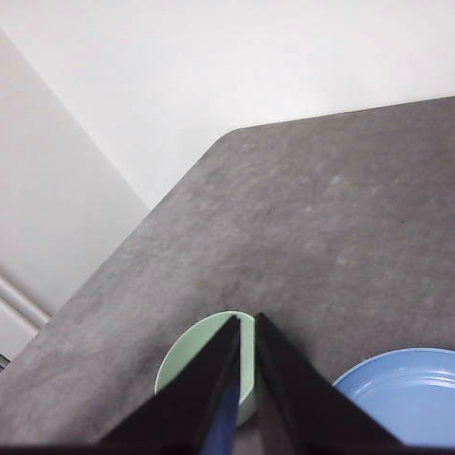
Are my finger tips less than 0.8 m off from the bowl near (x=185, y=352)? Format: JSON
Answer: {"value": true}
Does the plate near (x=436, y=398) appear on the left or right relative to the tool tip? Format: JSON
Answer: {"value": "right"}
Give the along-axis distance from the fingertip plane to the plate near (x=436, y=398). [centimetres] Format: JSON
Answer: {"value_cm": 19.0}
